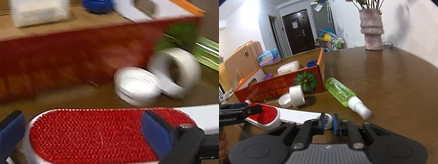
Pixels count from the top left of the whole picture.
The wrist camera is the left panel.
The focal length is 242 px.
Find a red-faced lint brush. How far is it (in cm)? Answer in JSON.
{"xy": [96, 137], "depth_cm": 12.7}
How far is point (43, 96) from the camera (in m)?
0.229
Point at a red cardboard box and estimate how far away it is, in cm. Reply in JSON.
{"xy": [22, 67], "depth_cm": 20.1}
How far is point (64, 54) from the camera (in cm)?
21.0
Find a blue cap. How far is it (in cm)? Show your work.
Pixel: (97, 2)
Edge pixels: (81, 4), (114, 4)
Span in the image = 114 − 81 = 33 px
True span ≈ 5.6 cm
Depth = focal length × true span / span in the image = 242 × 5.6 / 33 = 41.1 cm
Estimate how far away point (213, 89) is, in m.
0.248
